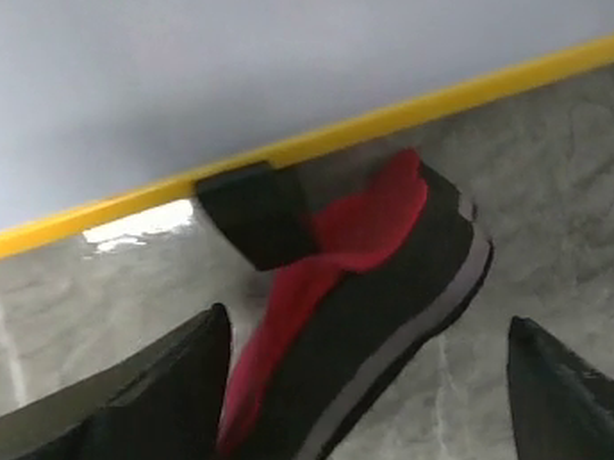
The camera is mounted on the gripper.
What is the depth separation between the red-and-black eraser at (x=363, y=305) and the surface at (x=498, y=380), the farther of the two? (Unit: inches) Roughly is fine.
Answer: 2 in
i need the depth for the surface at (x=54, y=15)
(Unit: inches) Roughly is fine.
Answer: 4 in
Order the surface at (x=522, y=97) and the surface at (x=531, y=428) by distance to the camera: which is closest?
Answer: The surface at (x=531, y=428)
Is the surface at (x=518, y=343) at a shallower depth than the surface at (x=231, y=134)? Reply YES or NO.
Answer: NO
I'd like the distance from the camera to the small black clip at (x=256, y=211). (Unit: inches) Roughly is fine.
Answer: 5 in
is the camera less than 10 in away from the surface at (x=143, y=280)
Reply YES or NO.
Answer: YES
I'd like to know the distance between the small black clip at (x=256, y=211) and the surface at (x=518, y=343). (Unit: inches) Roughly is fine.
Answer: 2 in
